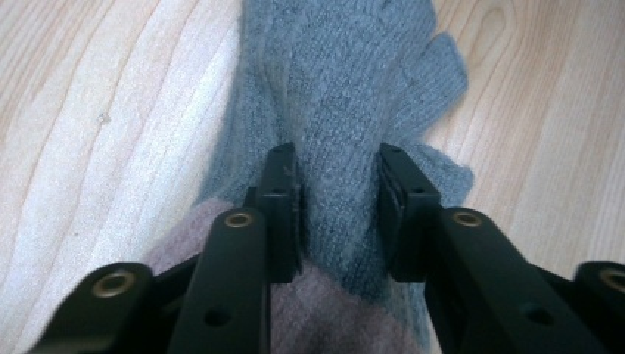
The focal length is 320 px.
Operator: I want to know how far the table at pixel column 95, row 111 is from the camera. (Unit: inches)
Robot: 4.5
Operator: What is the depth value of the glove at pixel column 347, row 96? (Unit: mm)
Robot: 82
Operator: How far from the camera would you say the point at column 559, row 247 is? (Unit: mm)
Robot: 120
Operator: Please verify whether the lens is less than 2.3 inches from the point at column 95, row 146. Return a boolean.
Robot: false
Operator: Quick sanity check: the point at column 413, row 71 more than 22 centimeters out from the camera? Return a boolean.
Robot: false
